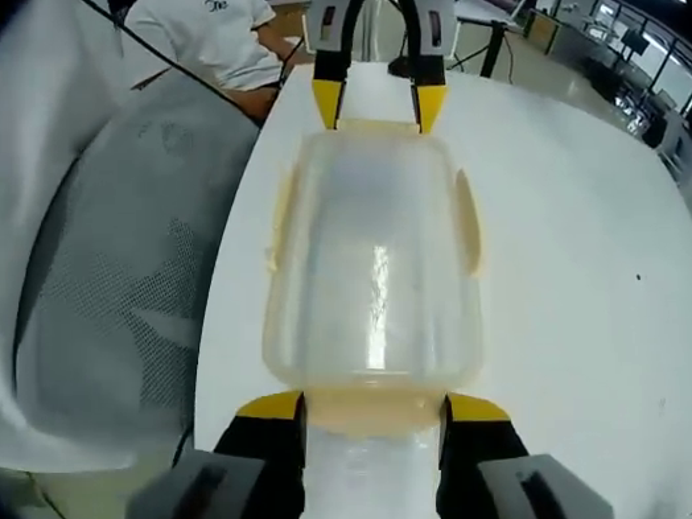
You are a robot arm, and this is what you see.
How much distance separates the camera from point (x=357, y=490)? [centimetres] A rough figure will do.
18 cm
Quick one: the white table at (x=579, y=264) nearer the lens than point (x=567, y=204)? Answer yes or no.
yes
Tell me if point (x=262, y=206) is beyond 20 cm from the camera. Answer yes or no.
yes
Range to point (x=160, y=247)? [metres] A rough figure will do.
0.25 m
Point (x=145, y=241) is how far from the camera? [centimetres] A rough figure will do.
23 cm
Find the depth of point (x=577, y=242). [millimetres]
279 mm
